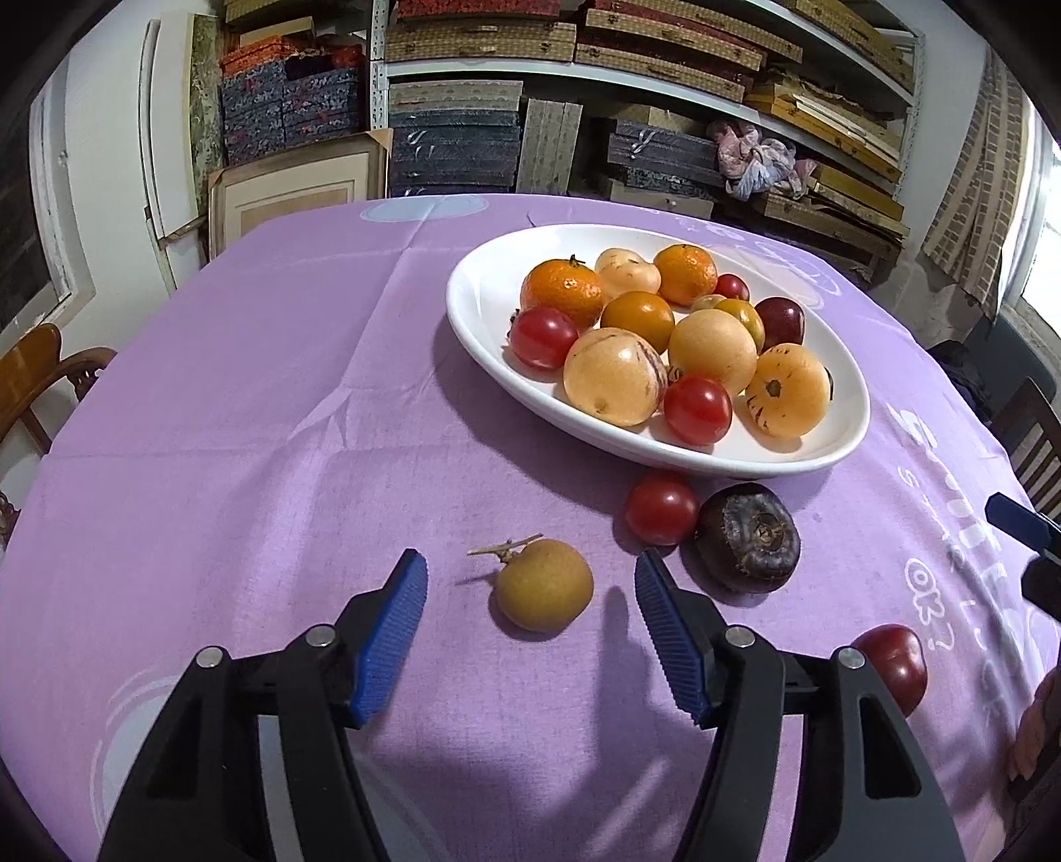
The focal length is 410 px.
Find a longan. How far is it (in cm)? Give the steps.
Pixel: (544, 584)
Endpoints: (496, 601), (580, 555)
Apparent size = √((580 − 496)² + (601 − 555)²) = 96 px
True size ≈ 2.9 cm
Distance = focal length × true size / apparent size = 410 × 2.9 / 96 = 12.4 cm
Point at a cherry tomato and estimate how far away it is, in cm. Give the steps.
Pixel: (660, 508)
Endpoints: (636, 537), (689, 484)
Apparent size = √((689 − 636)² + (537 − 484)²) = 75 px
True size ≈ 2.7 cm
Distance = focal length × true size / apparent size = 410 × 2.7 / 75 = 14.8 cm
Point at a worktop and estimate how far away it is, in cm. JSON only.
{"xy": [233, 431], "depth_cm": 17.0}
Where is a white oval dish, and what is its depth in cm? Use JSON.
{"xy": [856, 425], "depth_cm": 15.9}
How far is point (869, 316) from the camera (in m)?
0.389
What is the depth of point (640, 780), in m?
0.091
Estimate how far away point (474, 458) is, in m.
0.172
